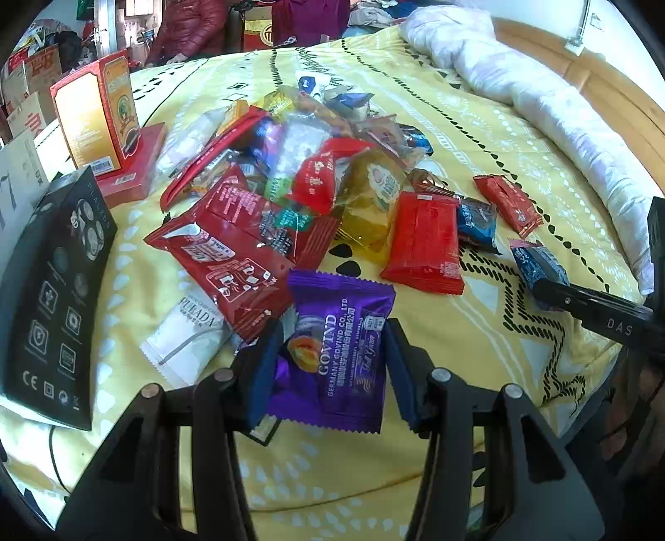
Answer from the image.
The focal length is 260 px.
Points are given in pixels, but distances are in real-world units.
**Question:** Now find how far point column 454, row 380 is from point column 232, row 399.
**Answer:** 72 mm

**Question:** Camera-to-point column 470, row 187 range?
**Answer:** 281 mm

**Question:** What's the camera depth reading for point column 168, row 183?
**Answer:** 217 mm

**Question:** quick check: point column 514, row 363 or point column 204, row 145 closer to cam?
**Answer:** point column 514, row 363

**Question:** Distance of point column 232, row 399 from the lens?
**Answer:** 68 mm

